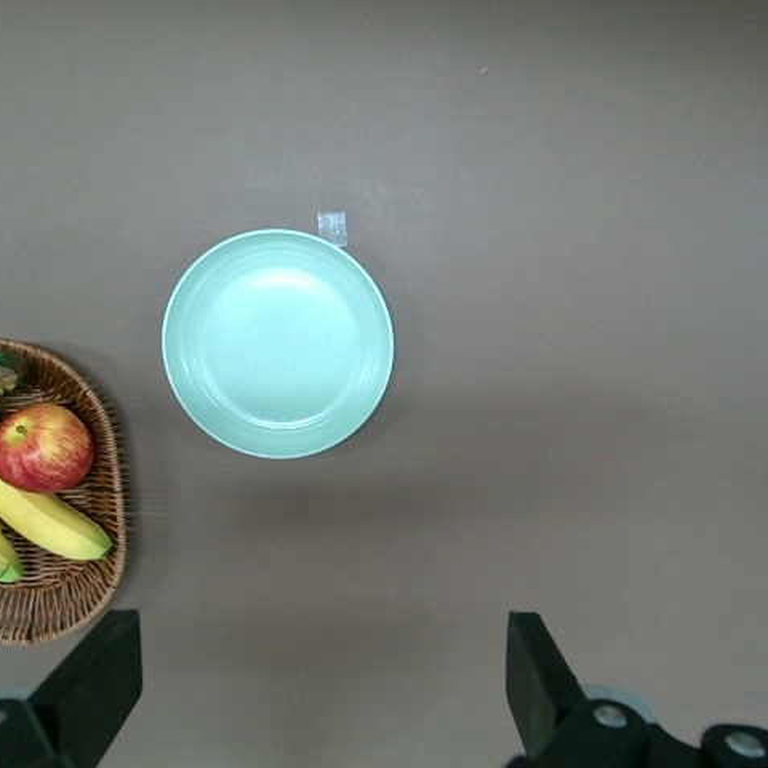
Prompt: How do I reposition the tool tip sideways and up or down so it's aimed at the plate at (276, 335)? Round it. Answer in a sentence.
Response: 7 cm to the left and 8 cm up should do it.

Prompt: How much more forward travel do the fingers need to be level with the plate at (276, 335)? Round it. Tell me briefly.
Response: Around 40 cm to go.

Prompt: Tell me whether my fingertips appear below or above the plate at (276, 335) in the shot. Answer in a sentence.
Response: The fingertips appear below the plate at (276, 335) in the shot.

